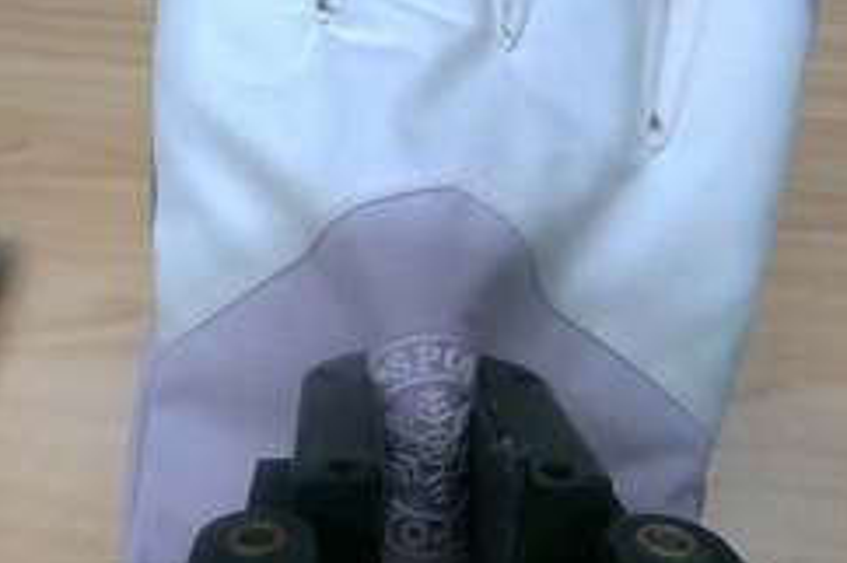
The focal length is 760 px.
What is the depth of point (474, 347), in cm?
10.4
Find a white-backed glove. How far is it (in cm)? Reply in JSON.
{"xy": [474, 152], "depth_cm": 11.1}
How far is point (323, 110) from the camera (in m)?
0.116
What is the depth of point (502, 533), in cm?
8.1
